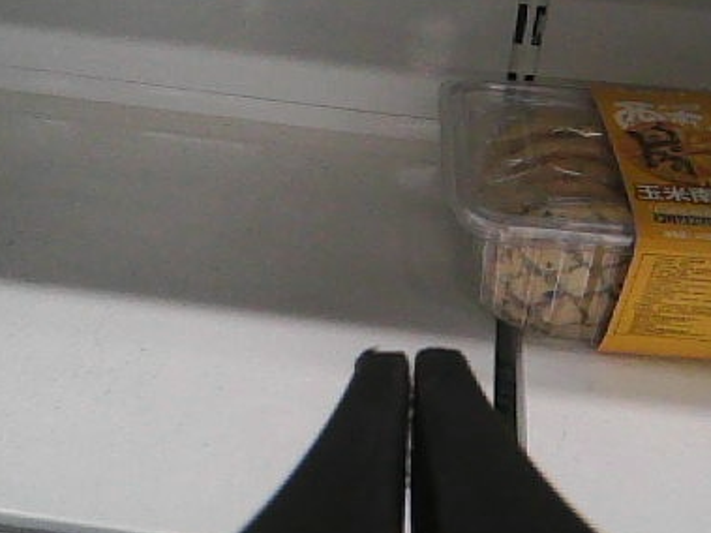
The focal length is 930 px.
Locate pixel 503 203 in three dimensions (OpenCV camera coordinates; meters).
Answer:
(0.072, -0.030, 0.443)

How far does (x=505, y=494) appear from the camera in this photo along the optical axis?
0.275 feet

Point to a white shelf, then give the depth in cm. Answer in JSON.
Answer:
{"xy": [94, 331], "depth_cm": 48.2}

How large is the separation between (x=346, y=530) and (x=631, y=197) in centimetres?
38.9

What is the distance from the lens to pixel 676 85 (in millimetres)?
595

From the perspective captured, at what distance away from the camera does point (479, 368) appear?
0.471 meters

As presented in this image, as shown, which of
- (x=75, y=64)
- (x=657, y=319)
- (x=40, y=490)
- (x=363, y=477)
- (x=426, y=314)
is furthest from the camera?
(x=75, y=64)

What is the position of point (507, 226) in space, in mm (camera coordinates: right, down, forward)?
(71, -19, 430)

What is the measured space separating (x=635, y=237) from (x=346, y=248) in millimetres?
180

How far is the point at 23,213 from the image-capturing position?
55.9 cm

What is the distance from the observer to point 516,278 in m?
0.455

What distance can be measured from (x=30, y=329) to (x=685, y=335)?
0.328 meters

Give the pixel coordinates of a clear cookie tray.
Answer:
(674, 226)

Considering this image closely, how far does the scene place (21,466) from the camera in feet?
1.367

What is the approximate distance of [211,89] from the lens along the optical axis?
65.1cm

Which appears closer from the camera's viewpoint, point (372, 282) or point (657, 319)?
point (657, 319)

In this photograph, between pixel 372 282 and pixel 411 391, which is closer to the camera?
pixel 411 391

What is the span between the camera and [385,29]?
60.4cm

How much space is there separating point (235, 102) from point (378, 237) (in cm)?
17.0
